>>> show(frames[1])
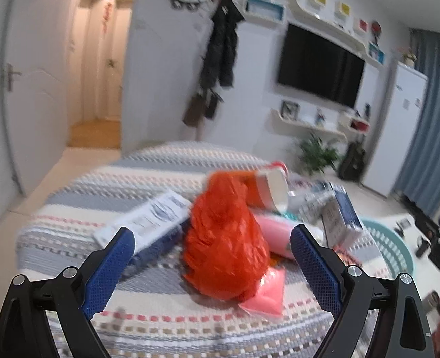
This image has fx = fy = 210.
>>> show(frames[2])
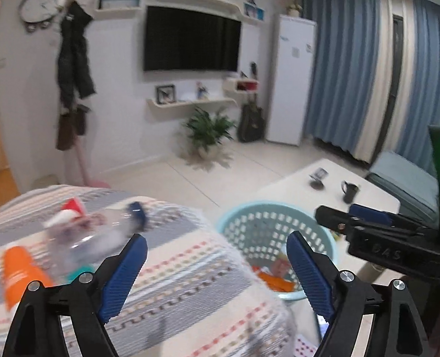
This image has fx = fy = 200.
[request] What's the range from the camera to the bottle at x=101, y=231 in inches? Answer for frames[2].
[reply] 9.1
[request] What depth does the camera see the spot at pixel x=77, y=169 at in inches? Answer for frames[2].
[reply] 58.6
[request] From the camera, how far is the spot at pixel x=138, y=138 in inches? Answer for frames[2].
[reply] 70.5
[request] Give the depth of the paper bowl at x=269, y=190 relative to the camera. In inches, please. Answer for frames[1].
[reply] 10.1
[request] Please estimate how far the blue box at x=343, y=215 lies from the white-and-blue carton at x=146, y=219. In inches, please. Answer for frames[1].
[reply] 11.7
